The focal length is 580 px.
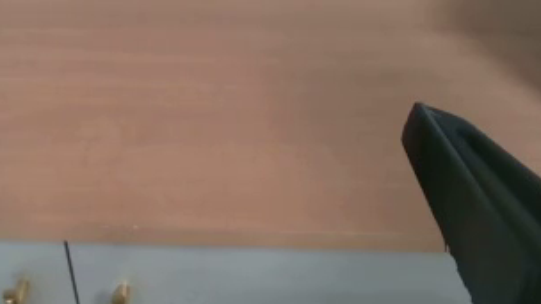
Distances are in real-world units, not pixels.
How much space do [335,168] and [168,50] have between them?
7.54 inches

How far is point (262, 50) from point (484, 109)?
18.9 centimetres

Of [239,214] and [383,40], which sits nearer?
[239,214]

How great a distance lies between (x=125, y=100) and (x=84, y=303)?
0.539ft

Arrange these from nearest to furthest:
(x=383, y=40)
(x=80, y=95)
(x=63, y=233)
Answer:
(x=63, y=233), (x=80, y=95), (x=383, y=40)

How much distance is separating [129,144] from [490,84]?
12.36 inches

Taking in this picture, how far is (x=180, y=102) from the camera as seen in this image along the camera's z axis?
18.50 inches

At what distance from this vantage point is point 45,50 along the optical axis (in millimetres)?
499

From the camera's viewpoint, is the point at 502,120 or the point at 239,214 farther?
the point at 502,120

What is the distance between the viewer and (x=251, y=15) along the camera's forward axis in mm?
582

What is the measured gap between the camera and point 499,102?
523 millimetres

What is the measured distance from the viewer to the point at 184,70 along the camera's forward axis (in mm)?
501

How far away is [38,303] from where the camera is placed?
1.390 feet

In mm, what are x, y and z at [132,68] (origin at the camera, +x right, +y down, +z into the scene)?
(-121, -74, 494)

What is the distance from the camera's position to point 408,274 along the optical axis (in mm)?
434

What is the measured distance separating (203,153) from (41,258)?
139 millimetres

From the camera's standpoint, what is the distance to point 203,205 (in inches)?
15.43

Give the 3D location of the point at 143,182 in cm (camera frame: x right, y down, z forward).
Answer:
(-9.0, 2.1, 40.0)

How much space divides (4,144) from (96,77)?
0.349 ft

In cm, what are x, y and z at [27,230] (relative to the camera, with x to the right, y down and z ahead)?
(-15.7, 5.1, 35.5)

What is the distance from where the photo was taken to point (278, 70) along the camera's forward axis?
51.8 centimetres

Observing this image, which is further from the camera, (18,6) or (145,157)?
(18,6)

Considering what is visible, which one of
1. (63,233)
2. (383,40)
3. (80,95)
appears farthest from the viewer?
(383,40)
